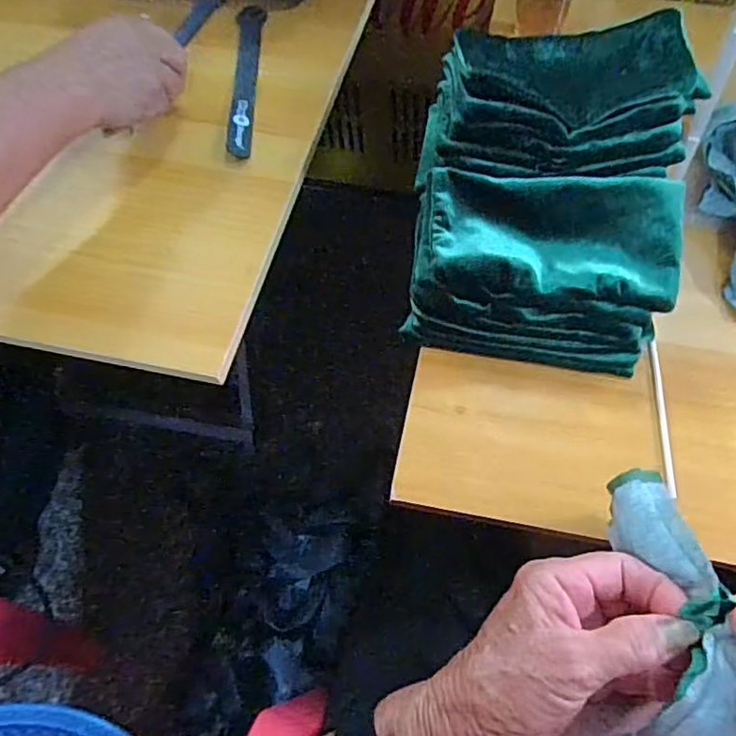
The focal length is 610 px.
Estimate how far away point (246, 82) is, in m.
0.536
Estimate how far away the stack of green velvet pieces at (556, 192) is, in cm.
45.5
